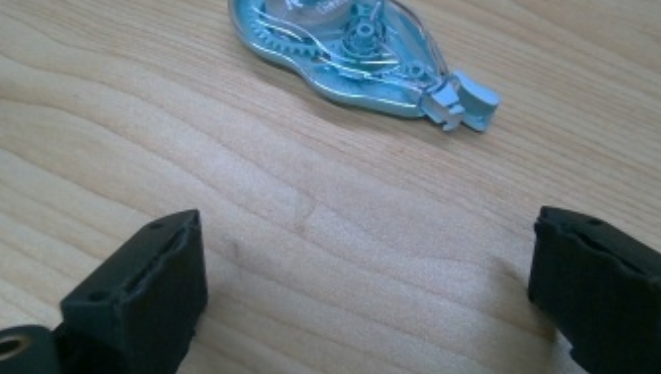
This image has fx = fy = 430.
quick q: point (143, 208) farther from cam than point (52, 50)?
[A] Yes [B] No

[B]

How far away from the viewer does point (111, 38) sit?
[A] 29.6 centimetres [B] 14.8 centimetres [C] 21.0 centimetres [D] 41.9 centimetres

[B]

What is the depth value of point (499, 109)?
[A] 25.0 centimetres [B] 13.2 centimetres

[B]

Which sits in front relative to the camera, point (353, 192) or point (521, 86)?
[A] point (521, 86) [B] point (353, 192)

[B]

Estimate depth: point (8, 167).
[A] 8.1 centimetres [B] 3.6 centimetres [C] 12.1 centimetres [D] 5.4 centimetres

[C]

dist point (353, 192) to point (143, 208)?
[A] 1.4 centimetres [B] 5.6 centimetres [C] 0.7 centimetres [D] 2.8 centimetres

[B]

